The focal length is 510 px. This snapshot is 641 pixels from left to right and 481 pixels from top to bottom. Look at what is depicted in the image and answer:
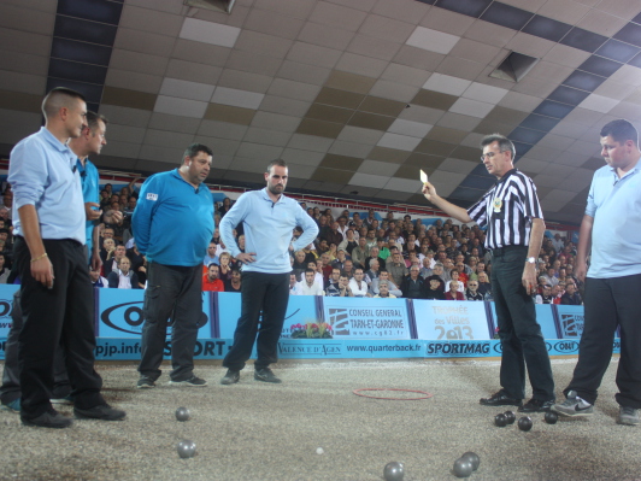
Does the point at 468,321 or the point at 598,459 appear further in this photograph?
the point at 468,321

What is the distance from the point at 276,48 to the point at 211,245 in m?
4.51

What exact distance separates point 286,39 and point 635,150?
851cm

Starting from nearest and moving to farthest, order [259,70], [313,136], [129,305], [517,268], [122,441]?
[122,441] → [517,268] → [129,305] → [259,70] → [313,136]

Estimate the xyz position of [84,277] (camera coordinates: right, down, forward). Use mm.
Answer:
(-1267, 201, 2788)

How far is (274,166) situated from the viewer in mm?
4768

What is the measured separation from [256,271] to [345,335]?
3477 mm

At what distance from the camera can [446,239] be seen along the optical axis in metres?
14.3

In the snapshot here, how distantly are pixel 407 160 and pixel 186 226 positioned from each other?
37.2 ft

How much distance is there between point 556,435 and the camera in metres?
2.79

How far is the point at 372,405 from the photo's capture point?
3.48m

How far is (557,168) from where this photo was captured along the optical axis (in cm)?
1606

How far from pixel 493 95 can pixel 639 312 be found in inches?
419

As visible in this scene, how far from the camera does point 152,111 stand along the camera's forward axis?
11.9m

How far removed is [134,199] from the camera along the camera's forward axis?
37.0ft

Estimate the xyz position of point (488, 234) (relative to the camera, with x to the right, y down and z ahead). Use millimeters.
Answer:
(1307, -47, 3955)

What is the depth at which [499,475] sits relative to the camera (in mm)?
2063

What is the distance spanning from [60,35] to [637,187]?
10.4 metres

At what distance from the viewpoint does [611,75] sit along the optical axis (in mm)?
12582

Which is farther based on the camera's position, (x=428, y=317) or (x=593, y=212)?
(x=428, y=317)

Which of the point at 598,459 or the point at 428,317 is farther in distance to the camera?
the point at 428,317

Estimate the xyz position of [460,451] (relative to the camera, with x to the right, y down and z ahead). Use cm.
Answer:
(66, 99, 240)

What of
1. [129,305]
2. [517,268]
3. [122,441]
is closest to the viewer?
[122,441]
